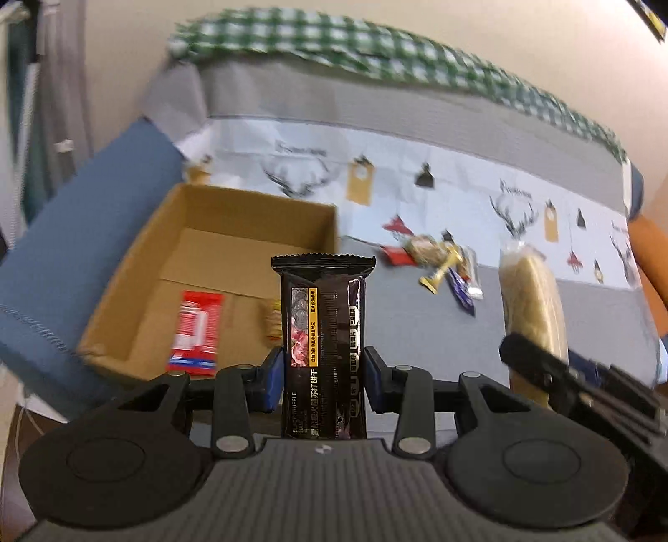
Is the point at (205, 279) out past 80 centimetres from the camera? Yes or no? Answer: No.
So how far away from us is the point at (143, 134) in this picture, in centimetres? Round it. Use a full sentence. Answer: The point at (143, 134) has a depth from the camera of 54 centimetres.
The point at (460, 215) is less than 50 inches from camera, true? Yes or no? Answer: Yes.
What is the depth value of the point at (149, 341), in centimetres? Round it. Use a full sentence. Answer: Relative to the camera, the point at (149, 341) sits at a depth of 38 centimetres.
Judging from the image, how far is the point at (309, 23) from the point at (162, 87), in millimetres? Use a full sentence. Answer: The vector from the point at (309, 23) to the point at (162, 87) has a length of 379 millimetres.
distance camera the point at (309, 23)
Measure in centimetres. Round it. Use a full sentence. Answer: From where the picture was taken, the point at (309, 23) is about 55 centimetres away.
